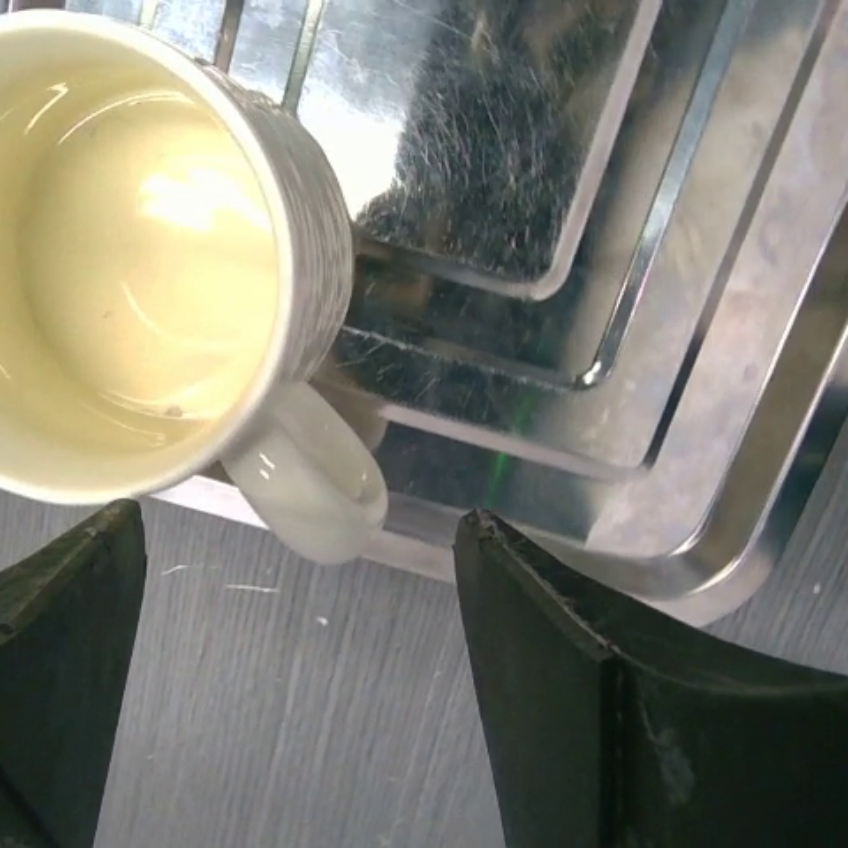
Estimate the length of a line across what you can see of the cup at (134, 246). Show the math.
Actual size ~ 8.5 cm
Edges: (79, 503), (177, 49)
Size in the image = sqrt((177 - 79)**2 + (503 - 49)**2) = 464 px
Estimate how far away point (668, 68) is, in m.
0.201
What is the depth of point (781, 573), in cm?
23.2
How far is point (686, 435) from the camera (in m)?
0.224
